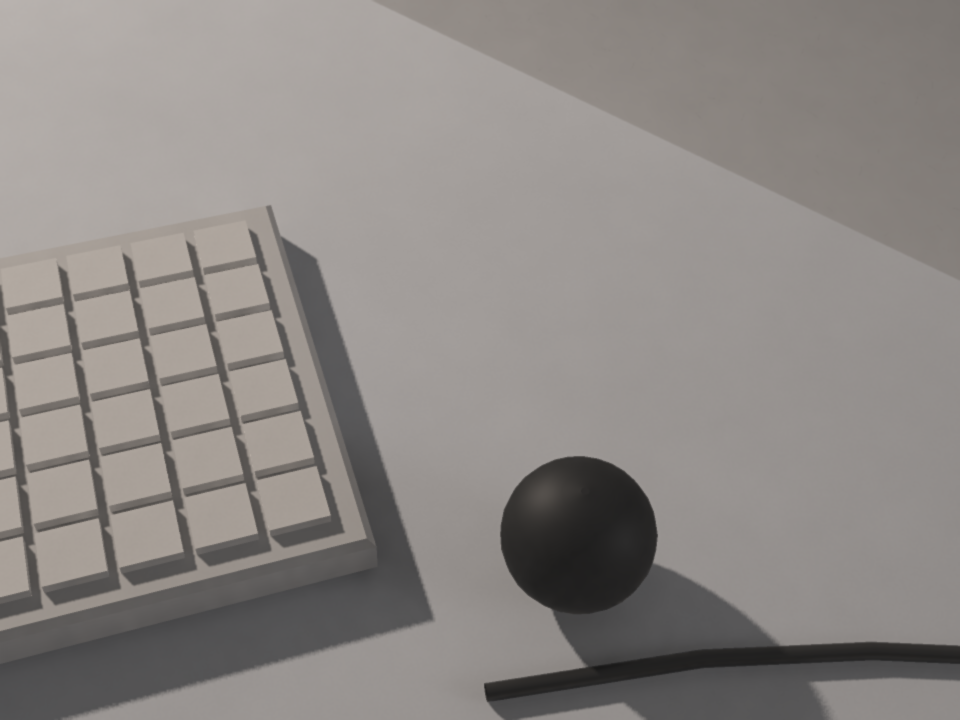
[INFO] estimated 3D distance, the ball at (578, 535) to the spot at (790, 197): 1392 mm.
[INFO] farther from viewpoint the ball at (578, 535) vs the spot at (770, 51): The spot at (770, 51).
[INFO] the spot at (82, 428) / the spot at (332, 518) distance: 73 mm.
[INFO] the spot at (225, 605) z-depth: 349 mm.
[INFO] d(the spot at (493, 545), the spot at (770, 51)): 1582 mm.
